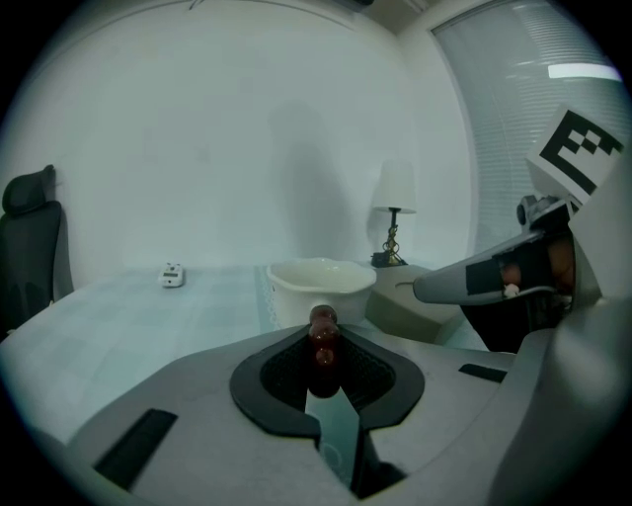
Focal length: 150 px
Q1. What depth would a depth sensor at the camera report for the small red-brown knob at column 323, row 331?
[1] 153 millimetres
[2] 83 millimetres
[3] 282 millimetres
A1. [2] 83 millimetres

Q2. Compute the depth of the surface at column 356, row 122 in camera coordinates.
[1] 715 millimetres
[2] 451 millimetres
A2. [2] 451 millimetres

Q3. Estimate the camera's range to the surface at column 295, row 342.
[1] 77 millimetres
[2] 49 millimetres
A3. [1] 77 millimetres

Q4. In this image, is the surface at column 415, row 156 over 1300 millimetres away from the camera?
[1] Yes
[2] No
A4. [2] No

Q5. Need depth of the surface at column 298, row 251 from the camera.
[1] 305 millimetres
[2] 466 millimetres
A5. [2] 466 millimetres

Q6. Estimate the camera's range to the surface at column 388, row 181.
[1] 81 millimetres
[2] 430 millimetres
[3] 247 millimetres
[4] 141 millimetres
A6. [2] 430 millimetres

